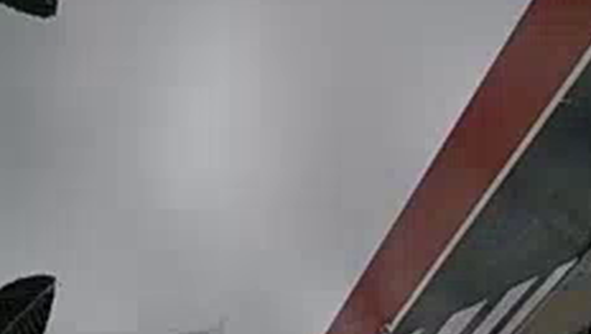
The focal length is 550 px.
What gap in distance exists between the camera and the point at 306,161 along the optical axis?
18.51 inches

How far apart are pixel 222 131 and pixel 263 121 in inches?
1.34

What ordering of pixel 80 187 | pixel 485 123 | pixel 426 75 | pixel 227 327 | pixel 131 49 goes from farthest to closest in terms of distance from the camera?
pixel 485 123 > pixel 227 327 > pixel 426 75 > pixel 80 187 > pixel 131 49

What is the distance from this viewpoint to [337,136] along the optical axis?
47.2cm

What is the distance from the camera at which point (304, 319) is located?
2.265 feet

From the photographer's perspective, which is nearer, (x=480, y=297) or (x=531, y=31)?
(x=531, y=31)

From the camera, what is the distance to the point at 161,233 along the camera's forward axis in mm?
423

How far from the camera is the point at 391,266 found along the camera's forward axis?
3.111 meters

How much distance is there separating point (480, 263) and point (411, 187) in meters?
3.625

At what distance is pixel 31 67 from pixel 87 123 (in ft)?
0.170

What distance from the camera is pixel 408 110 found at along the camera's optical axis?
51.2 cm

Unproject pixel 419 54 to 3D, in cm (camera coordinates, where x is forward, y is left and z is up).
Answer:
(46.2, -10.2, 9.4)

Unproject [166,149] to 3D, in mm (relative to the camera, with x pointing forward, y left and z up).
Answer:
(366, 86, 12)

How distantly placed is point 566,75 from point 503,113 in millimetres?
439

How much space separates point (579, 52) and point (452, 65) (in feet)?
8.441

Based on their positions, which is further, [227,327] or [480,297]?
[480,297]

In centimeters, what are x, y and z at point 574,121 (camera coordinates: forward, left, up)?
(326.9, -162.1, 27.0)

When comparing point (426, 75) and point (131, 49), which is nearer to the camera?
point (131, 49)

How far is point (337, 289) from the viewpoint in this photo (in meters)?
0.684

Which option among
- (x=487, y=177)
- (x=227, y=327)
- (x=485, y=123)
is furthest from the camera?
(x=487, y=177)

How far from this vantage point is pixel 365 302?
323.7 cm

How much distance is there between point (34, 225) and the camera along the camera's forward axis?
34.4 cm

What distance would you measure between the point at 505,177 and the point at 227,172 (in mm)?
3065
